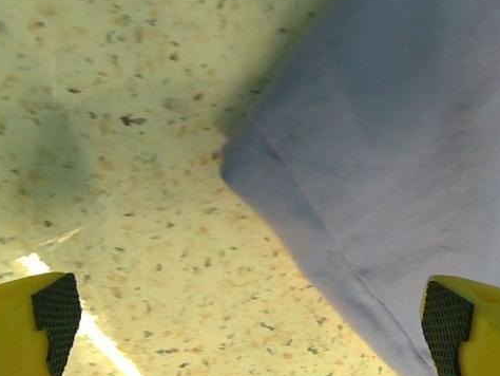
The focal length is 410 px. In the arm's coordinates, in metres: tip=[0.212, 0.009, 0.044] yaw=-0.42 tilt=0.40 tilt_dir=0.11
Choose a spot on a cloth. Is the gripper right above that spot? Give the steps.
Cloth: pixel (406, 154)
Spot straight below the gripper: (208, 227)
Gap right in the image: about 0.070 m
Gap up in the image: about 0.016 m
Image right, in the arm's axes = (cos(yaw), sin(yaw)) = (cos(-0.42), sin(-0.42)) = (0.913, -0.408)
Image up, in the arm's axes = (-sin(yaw), cos(yaw)) = (0.408, 0.913)
Move = gap right * image right + gap up * image up = 0.070 * (0.913, -0.408) + 0.016 * (0.408, 0.913) = (0.070, -0.014) m
New position = tip + move = (0.212, 0.009) + (0.070, -0.014) = (0.282, -0.005) m
Length of the move = sqrt(0.070^2 + (-0.014)^2) = 0.071 m
Lined up (within 0.02 m)? 0.071 >= 0.02, so no
